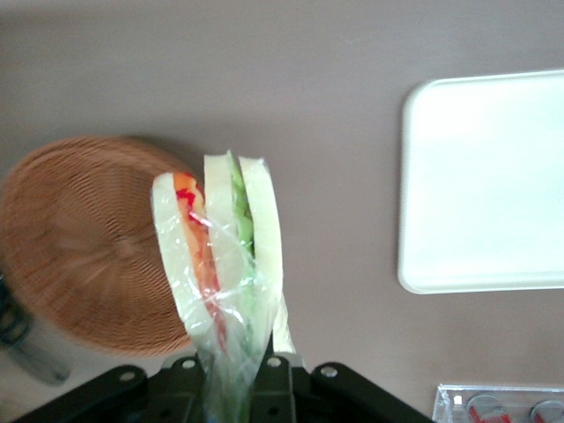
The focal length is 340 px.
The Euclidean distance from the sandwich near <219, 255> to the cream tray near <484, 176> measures 39.2 cm.
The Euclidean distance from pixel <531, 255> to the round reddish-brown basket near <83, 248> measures 58.7 cm.
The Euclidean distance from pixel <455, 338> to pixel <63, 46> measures 62.4 cm.
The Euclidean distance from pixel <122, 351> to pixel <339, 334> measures 29.6 cm.
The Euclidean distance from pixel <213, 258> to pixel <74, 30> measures 40.2 cm.
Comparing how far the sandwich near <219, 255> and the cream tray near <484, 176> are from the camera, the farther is the cream tray.
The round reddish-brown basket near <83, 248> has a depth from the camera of 45.3 cm.
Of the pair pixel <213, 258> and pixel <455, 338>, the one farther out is pixel <455, 338>.
